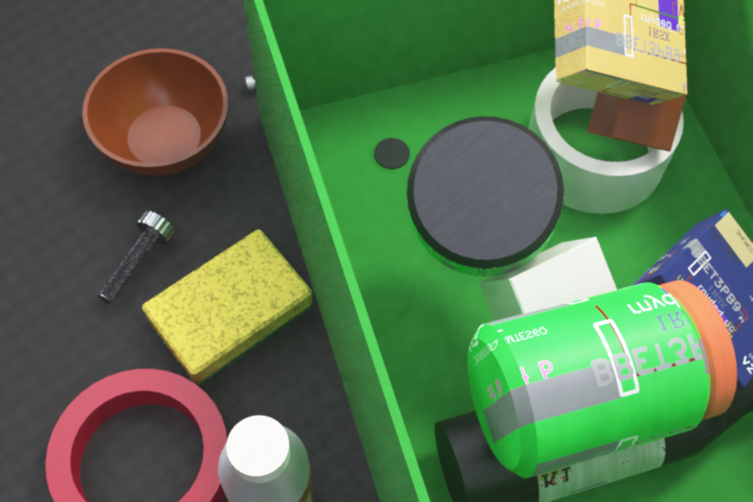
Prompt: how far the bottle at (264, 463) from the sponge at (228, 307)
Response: ~0.159 meters

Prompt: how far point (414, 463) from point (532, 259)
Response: ~0.173 meters

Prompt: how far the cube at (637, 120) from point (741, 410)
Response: ~0.184 meters

